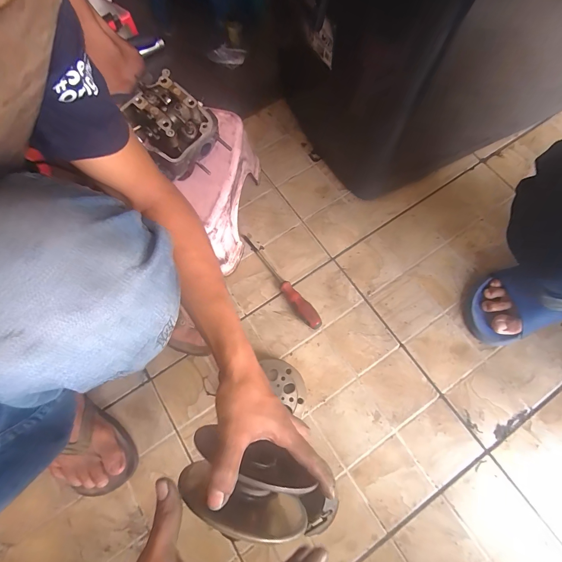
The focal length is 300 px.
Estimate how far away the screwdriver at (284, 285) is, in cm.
56.7
